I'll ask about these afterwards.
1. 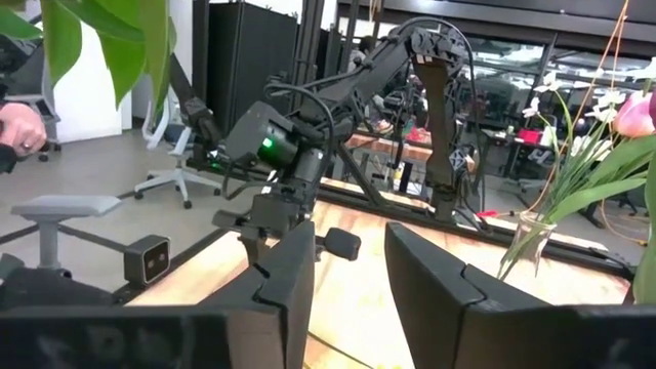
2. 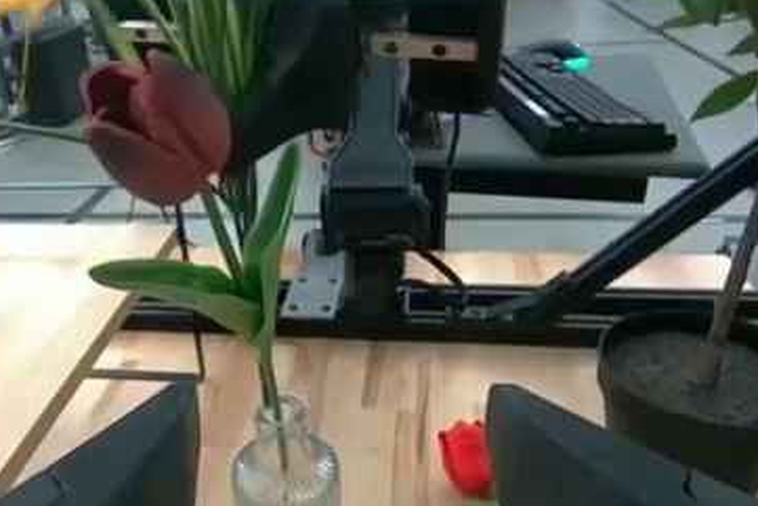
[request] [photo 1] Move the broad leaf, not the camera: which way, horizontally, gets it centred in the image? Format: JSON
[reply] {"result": "left"}
